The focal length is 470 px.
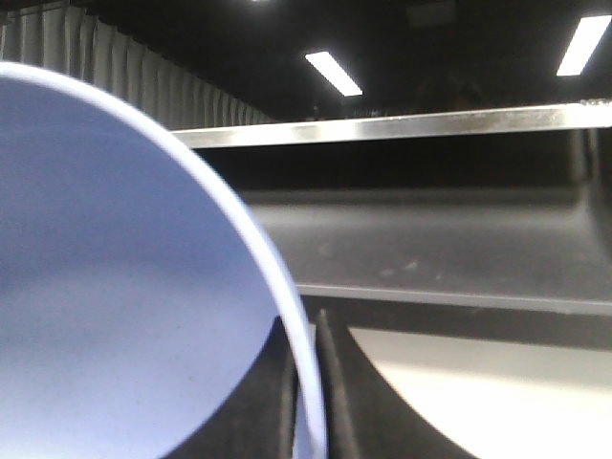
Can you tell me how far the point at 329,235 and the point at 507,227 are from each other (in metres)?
0.126

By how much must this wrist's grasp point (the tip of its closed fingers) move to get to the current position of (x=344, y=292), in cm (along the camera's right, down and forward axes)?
(2.3, 1.7, 19.7)

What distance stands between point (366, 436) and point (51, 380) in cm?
13.9

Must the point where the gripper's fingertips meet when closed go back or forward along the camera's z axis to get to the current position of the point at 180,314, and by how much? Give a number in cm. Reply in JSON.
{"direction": "forward", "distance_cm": 3.6}

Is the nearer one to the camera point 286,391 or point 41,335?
point 286,391

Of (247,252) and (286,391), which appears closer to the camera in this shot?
(286,391)

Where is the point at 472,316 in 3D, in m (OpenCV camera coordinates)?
(0.102, 0.060, 0.294)

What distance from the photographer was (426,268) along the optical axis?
1.053ft

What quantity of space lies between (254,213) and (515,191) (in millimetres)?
199

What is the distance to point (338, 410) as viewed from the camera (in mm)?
73

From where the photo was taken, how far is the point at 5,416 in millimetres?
157

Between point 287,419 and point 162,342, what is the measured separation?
0.320ft

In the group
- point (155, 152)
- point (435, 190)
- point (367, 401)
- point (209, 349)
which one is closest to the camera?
point (367, 401)

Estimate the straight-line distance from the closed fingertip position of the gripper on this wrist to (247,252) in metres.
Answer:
0.033

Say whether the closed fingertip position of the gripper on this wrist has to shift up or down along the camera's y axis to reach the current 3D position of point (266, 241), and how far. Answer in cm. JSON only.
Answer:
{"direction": "up", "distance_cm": 2.7}

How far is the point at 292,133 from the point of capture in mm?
305

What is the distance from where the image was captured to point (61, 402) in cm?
16.1

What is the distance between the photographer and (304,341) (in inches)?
3.62

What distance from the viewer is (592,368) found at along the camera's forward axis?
0.324m

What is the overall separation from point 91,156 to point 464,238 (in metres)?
0.263

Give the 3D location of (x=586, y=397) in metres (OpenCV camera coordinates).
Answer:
(0.189, 0.122, 0.323)

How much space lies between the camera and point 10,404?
0.518 feet

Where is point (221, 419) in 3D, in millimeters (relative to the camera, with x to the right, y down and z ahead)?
(-13, 30, 71)

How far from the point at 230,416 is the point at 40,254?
115mm

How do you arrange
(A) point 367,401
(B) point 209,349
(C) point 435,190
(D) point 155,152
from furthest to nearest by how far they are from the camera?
(C) point 435,190, (B) point 209,349, (D) point 155,152, (A) point 367,401

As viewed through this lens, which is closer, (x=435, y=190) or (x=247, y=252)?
(x=247, y=252)

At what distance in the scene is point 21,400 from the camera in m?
0.159
